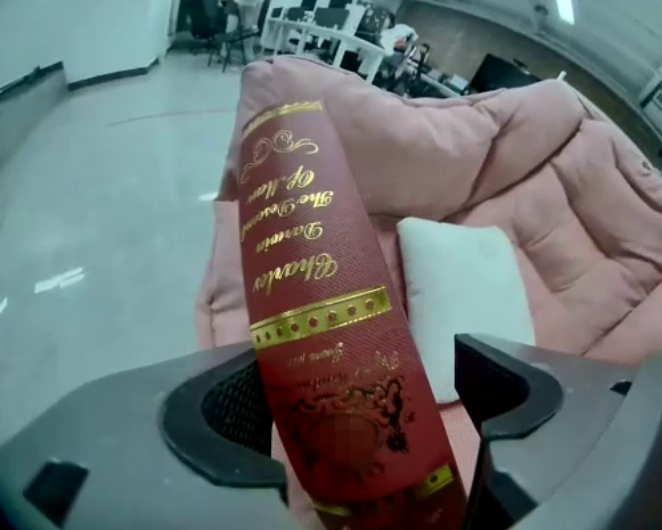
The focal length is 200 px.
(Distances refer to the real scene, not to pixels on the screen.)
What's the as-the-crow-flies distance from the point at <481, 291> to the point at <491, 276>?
approx 0.028 metres
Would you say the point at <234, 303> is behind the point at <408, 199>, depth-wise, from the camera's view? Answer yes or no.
No.
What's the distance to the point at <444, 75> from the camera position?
Estimated at 2.208 metres.
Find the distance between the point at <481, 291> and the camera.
About 0.199 metres.
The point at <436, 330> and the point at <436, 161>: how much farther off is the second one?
About 0.030 metres further away.
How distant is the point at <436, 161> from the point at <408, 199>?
Close to 0.067 metres.
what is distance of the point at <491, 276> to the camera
It's 0.205 metres away.
